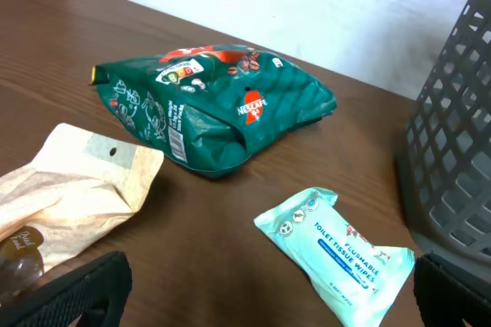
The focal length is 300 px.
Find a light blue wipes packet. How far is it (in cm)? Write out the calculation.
Location: (358, 272)
Opposite edges: (296, 195), (391, 303)
Apparent span = sqrt((391 - 296)^2 + (303 - 195)^2) = 144 px
Actual span ≈ 11.4 cm
Distance = focal length * actual span / apparent span = 300 * 11.4 / 144 = 23.8 cm
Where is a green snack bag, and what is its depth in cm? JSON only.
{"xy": [209, 100], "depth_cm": 27.8}
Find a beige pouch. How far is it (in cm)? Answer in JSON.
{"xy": [57, 203], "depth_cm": 19.2}
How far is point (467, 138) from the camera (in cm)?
25.1
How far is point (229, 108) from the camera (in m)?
0.303
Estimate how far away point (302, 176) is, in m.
0.345
